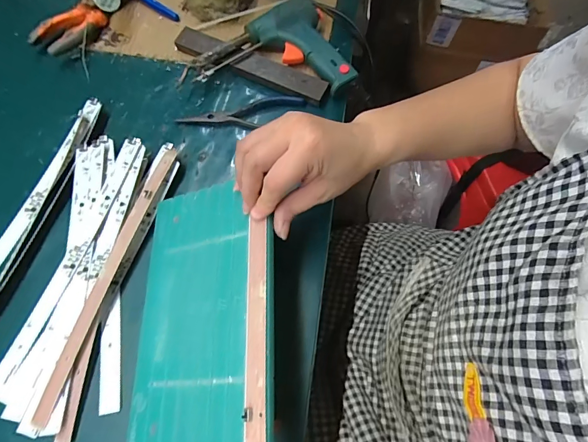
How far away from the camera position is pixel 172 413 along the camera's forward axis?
30.2cm

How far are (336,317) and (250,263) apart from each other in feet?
0.723

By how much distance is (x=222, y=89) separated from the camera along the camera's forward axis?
0.473 m

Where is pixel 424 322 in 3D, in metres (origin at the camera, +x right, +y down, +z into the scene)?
(0.142, 0.110, 0.391)

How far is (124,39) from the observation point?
1.634 ft

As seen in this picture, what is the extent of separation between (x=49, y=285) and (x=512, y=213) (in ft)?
1.392

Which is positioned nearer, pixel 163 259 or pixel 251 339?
pixel 251 339

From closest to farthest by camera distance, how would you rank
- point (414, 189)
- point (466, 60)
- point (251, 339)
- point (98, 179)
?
1. point (251, 339)
2. point (98, 179)
3. point (414, 189)
4. point (466, 60)

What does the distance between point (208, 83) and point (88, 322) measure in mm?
309

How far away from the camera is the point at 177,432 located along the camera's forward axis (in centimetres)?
29.3

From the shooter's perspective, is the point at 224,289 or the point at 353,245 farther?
the point at 353,245

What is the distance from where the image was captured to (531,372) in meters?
0.194

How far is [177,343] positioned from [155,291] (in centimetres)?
5.7

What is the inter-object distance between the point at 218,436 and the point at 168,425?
0.050m

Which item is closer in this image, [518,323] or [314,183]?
[518,323]

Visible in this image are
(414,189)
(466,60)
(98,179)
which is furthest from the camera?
(466,60)

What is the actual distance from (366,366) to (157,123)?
389 mm

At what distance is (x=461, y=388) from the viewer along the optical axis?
260mm

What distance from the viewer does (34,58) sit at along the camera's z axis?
0.482 metres

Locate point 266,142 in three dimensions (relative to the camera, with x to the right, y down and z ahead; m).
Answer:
(-0.022, -0.063, 0.292)

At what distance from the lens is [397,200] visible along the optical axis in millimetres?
805

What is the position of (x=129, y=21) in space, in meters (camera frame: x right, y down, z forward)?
(-0.225, -0.272, 0.509)

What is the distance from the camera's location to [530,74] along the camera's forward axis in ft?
1.069
